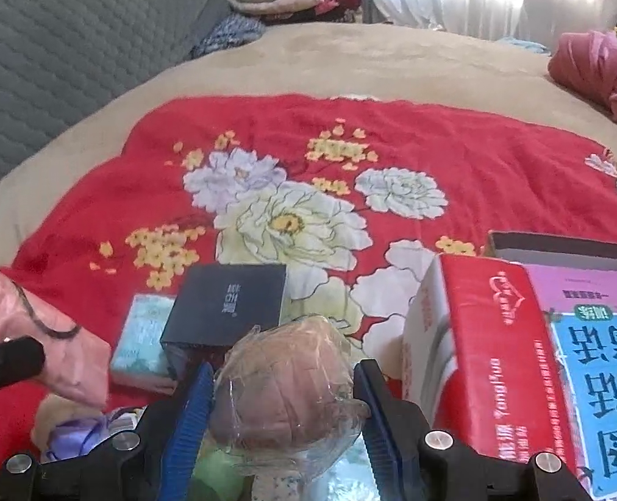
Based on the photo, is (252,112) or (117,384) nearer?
(117,384)

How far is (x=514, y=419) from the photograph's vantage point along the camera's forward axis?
0.14 metres

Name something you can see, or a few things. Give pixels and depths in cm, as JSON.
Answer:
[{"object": "dark blue box", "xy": [226, 303], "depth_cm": 23.3}, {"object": "plastic-wrapped plush doll", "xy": [288, 384], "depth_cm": 10.2}, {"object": "pale green tissue pack", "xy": [142, 334], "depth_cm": 25.2}]

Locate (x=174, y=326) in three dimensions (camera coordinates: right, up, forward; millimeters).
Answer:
(-82, -47, 218)

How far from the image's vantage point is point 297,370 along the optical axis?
0.10 meters

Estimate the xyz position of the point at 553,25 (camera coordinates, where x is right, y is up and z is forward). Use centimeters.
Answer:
(186.1, 170.5, 200.3)

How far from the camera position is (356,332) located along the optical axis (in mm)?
276

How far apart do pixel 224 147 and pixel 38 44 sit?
55.8cm

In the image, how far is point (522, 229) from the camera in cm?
37.3

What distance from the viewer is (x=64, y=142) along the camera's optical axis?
2.033 ft

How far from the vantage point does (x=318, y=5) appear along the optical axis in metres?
1.56

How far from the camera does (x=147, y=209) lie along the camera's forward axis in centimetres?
42.4

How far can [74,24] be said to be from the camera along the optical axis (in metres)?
0.67

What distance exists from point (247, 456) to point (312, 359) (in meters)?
0.04

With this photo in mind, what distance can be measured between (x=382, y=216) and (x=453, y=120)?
0.30 meters

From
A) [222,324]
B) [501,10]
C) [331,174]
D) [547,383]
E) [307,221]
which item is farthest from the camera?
[501,10]

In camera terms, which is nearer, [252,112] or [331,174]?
[331,174]

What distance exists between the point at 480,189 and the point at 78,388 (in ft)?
1.49
